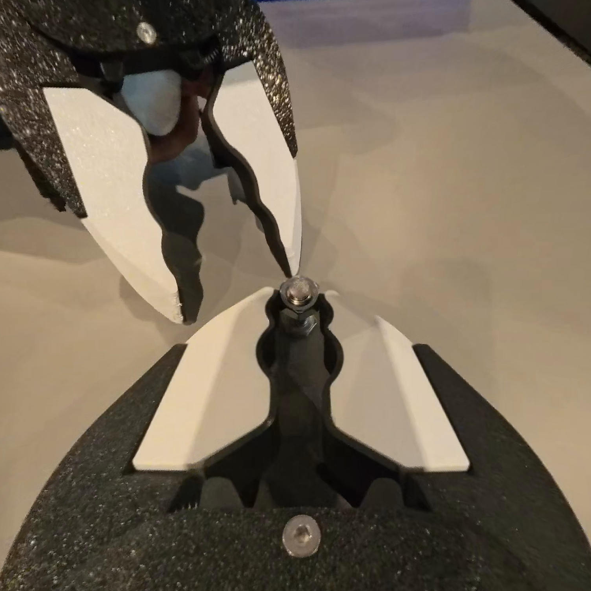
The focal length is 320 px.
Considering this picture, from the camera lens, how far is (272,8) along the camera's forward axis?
317 mm

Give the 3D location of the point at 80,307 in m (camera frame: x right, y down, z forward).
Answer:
(-0.108, 0.007, 0.162)

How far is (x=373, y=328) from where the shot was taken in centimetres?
10.0

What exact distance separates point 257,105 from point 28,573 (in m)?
0.16

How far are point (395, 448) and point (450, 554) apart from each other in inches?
0.82

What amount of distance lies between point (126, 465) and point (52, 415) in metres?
0.11

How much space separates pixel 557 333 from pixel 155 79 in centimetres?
23.4

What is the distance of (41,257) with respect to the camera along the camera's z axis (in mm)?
175

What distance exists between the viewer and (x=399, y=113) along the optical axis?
0.26 metres

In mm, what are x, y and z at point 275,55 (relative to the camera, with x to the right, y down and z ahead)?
(-8, -101, 142)

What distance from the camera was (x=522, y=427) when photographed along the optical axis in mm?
146

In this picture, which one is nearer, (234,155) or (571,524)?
(571,524)

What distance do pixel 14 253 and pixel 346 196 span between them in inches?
7.51

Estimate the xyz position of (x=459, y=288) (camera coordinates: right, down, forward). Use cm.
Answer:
(9.5, -0.3, 18.2)

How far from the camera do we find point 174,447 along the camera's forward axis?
6.4 cm

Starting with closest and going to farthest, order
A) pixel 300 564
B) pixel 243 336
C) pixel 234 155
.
1. pixel 300 564
2. pixel 243 336
3. pixel 234 155

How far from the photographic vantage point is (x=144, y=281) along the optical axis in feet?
0.44

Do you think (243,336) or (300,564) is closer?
(300,564)

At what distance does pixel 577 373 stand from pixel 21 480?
0.26 meters

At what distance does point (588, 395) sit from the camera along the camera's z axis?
15.5cm

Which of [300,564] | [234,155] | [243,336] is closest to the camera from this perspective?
[300,564]

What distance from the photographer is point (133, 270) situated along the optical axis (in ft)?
0.43
